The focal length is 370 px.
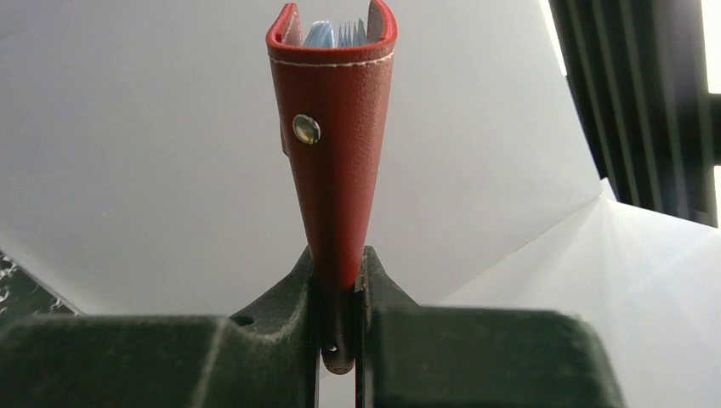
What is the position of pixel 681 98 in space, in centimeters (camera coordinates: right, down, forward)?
(173.6, -59.4, 197.6)

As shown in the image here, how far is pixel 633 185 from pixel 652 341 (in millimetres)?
2531

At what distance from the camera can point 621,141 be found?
2.426 metres

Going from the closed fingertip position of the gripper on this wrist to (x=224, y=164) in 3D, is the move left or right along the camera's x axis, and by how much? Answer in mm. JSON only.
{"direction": "left", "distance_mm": 220}

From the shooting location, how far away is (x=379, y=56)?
72 millimetres

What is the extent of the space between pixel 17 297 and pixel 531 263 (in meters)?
0.903

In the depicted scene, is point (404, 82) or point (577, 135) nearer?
point (404, 82)

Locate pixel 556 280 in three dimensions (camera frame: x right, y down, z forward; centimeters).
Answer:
(38.7, 14.5, 72.6)

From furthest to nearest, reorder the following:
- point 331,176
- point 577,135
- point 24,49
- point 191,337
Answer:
point 577,135
point 24,49
point 331,176
point 191,337

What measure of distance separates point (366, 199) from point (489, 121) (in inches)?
27.81

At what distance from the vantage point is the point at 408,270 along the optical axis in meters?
0.793

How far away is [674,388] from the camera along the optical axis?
0.478 m

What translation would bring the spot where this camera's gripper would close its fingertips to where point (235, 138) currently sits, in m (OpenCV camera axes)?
(-0.197, -0.130, 0.453)

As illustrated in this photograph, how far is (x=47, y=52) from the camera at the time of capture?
19.57 inches

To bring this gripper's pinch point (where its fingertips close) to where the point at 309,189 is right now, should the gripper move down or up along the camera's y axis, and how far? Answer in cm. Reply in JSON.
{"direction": "up", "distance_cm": 2.2}

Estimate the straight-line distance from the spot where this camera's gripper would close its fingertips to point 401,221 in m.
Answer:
0.605

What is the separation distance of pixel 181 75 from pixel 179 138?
0.312ft

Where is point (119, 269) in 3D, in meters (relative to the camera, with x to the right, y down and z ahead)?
(-0.407, 0.103, 0.616)

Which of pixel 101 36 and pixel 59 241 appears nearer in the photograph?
pixel 101 36

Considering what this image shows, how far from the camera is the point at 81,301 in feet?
1.987

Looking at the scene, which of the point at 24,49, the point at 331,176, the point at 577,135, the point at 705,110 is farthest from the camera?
the point at 705,110

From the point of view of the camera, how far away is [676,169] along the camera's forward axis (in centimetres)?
222.7

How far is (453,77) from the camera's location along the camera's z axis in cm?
67.6

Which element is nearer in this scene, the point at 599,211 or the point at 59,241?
the point at 59,241

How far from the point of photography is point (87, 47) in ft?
1.664

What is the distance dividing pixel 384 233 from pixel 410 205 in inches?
3.00

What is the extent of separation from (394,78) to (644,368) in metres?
0.582
